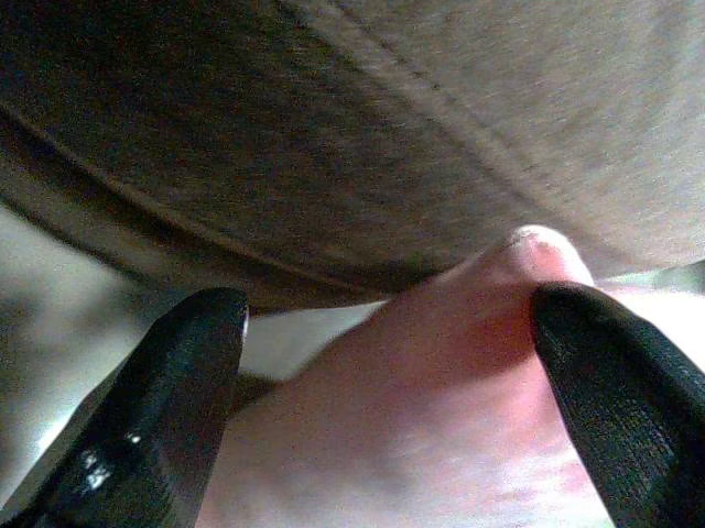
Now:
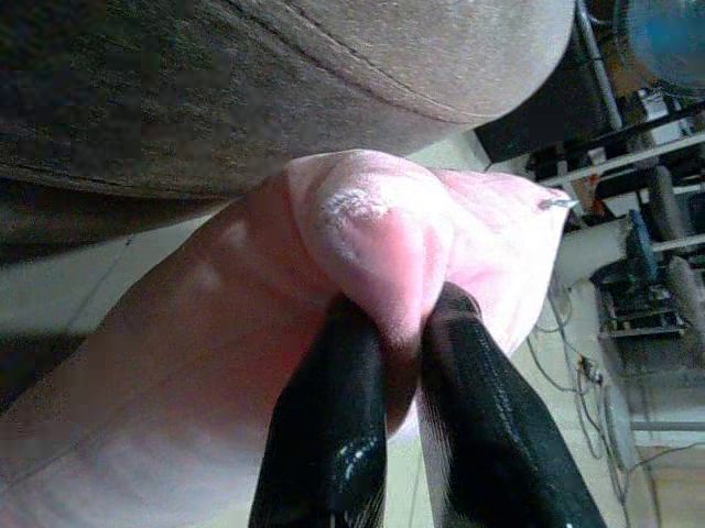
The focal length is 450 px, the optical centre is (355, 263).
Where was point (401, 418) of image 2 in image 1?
on the gripper
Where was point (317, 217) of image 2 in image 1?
moved
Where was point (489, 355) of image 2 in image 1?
on the gripper
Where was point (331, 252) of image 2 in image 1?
moved
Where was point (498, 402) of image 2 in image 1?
on the gripper
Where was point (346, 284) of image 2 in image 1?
moved
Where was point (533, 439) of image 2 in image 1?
on the gripper
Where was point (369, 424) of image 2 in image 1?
on the gripper
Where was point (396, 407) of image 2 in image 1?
on the gripper
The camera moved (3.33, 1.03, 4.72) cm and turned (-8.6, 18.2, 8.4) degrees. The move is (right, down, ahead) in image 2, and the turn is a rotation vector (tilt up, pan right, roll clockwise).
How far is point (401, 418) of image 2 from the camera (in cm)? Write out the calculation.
In image 1: it moves with the camera, so can't triangulate
Depth ≈ 8.4 cm
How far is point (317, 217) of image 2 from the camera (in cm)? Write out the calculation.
In image 1: it moved, so can't triangulate
Depth ≈ 7.5 cm
